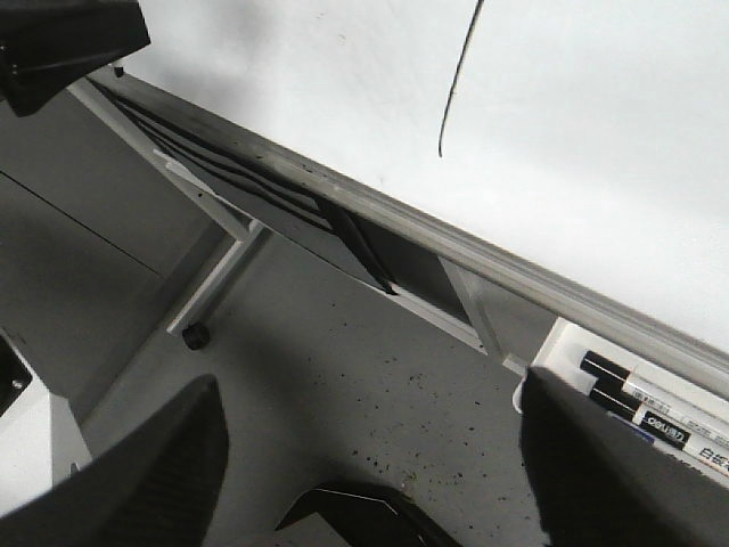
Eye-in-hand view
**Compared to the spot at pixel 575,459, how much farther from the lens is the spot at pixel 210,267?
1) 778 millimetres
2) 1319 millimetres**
2

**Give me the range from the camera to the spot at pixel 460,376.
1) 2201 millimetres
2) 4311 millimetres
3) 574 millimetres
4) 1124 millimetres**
4

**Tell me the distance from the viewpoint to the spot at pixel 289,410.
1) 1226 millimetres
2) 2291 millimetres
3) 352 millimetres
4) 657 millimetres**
1

